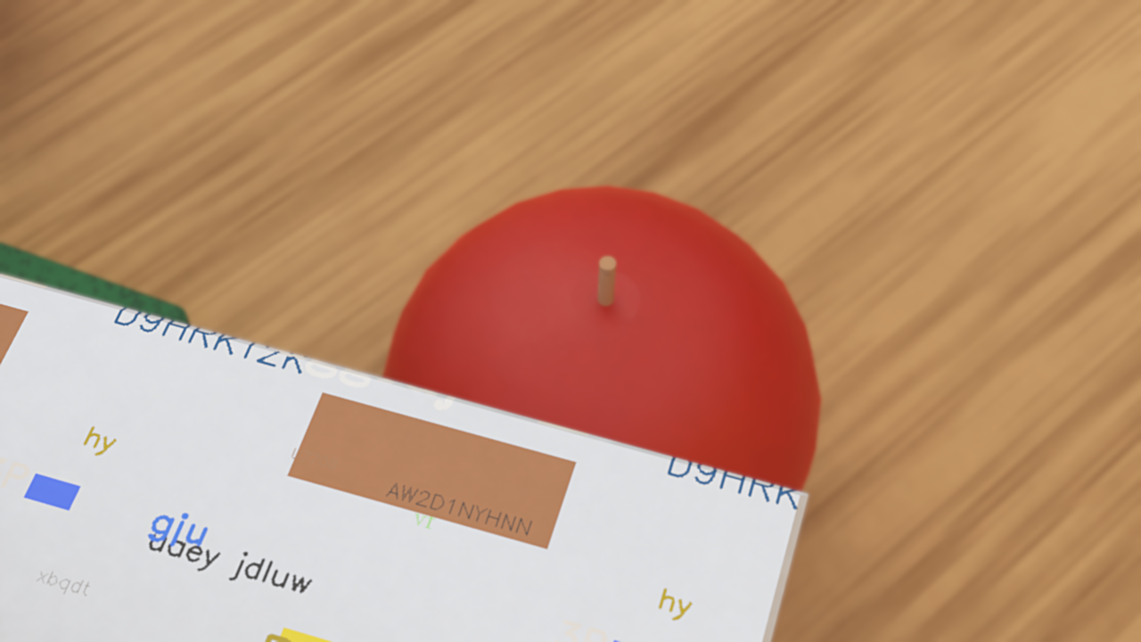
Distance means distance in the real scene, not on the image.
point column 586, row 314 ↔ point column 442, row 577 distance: 11.1 cm
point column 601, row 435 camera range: 27.4 cm
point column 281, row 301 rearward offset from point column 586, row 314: 8.0 cm
